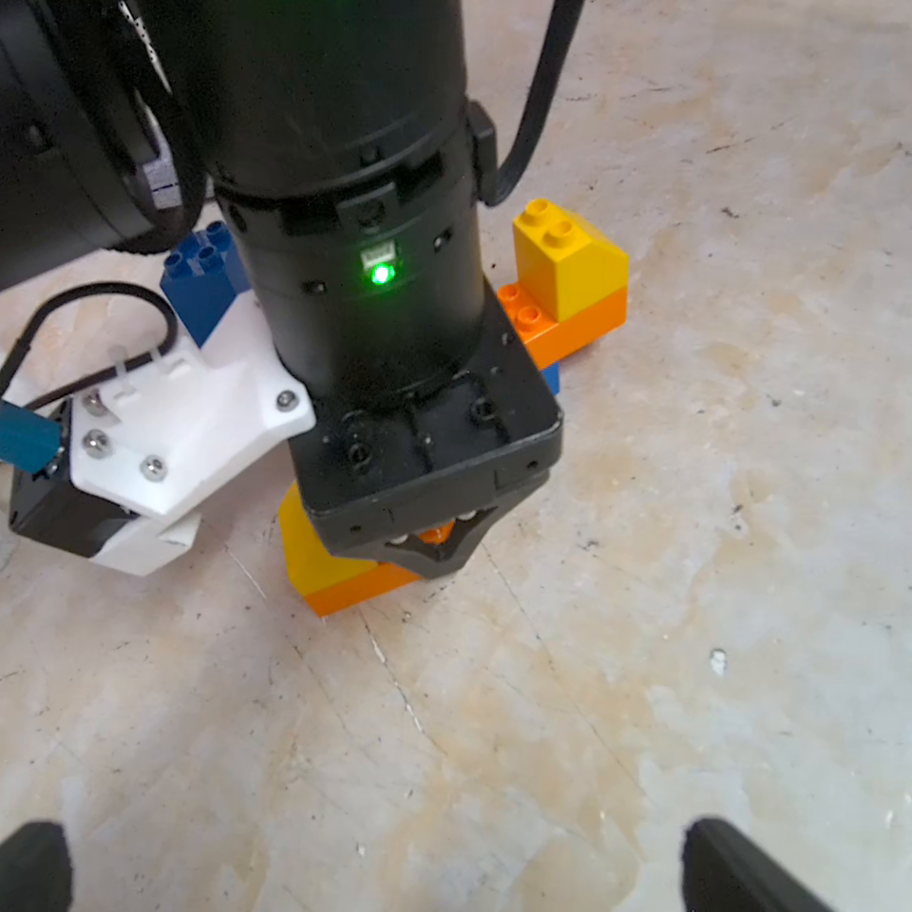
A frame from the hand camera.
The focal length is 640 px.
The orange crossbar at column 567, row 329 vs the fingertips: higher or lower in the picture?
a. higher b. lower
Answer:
a
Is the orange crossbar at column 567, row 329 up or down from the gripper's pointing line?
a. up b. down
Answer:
a
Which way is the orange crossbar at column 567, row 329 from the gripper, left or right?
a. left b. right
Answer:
b
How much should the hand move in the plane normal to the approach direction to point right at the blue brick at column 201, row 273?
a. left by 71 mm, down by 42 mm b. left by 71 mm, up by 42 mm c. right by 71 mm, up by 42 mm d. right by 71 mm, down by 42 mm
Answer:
b
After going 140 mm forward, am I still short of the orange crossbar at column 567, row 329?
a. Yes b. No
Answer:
a
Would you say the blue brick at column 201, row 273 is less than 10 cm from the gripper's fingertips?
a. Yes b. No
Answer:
b
